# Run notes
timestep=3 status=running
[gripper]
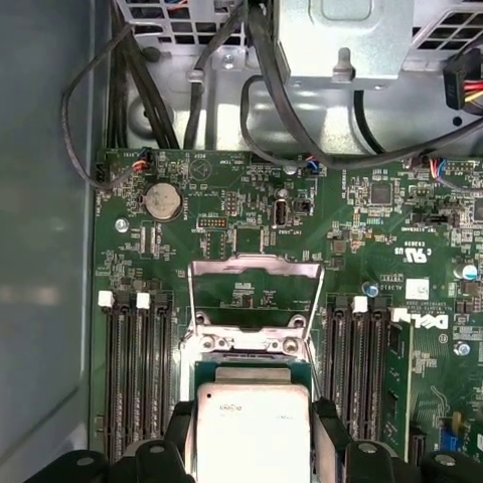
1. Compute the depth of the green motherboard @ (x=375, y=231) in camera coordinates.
22.4 cm
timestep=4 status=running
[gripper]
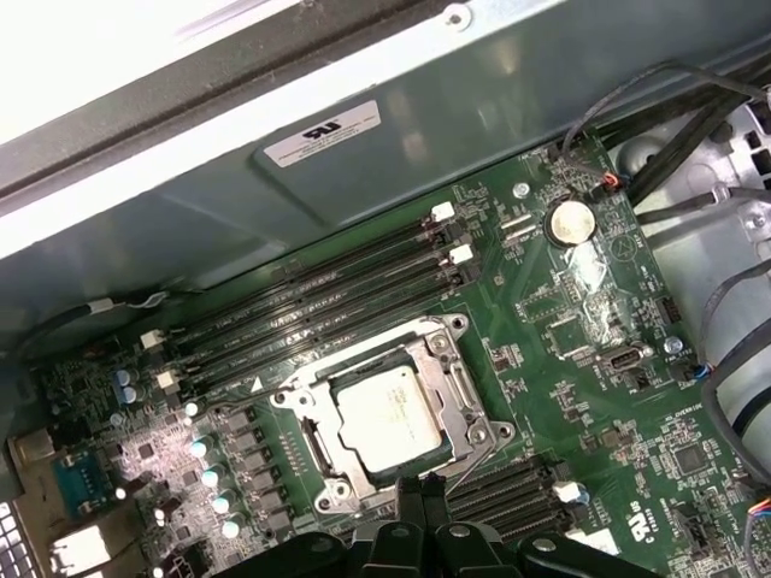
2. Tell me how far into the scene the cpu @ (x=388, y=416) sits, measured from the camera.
22.1 cm
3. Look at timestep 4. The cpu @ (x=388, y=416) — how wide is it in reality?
4.3 cm
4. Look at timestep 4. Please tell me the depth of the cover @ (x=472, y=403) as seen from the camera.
22.0 cm
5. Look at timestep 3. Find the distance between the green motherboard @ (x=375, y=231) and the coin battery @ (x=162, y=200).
12.1 cm
